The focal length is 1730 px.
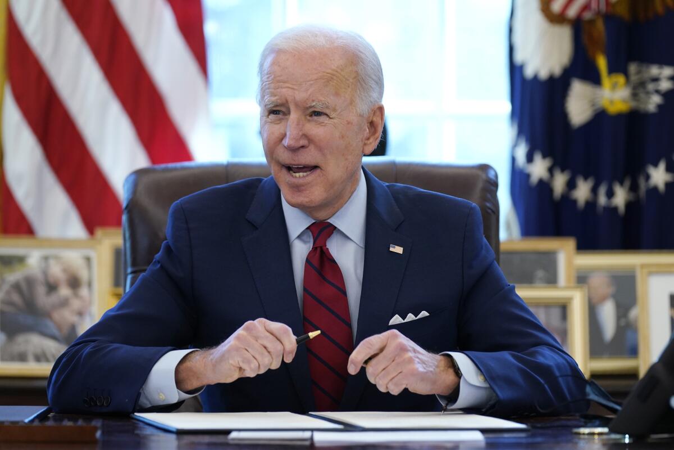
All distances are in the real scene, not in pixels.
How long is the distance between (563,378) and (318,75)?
887 mm

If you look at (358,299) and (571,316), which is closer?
(358,299)

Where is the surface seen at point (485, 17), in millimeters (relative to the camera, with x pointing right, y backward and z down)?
(639, -7430, -891)

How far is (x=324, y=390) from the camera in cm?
379

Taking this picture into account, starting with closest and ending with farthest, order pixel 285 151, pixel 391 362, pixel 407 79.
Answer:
pixel 391 362 < pixel 285 151 < pixel 407 79

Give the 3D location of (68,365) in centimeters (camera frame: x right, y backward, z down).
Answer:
(-53, -343, 28)

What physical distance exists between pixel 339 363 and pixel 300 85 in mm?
618

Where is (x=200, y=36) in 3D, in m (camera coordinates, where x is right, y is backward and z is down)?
(-0.57, -7.23, -0.79)

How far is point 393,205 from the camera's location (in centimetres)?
421

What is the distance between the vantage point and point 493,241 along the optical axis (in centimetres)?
454

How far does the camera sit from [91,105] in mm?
7129

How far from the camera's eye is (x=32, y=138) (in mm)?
7023

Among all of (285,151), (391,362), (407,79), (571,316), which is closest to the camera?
(391,362)

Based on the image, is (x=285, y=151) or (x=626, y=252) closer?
(x=285, y=151)

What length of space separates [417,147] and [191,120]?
995 millimetres

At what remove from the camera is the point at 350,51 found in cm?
391

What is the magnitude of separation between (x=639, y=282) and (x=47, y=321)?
227 cm

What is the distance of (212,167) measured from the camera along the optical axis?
4.63m

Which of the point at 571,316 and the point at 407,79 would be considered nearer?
the point at 571,316

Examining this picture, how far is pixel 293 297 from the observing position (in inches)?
149

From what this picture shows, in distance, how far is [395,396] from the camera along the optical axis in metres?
3.87

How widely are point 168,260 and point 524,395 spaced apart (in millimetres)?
1062

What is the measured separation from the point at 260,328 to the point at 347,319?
29.8 inches
